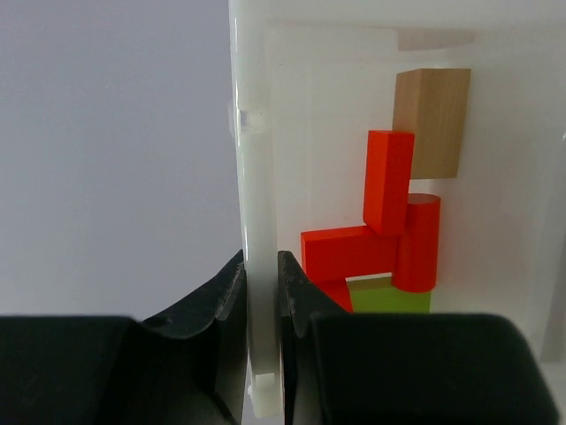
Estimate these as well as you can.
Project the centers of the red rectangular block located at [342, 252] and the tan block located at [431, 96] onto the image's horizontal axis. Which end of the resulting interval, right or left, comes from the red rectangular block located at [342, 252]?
left
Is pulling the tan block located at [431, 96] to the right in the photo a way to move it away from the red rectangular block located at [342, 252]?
yes
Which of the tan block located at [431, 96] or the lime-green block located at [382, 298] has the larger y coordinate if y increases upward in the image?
the tan block
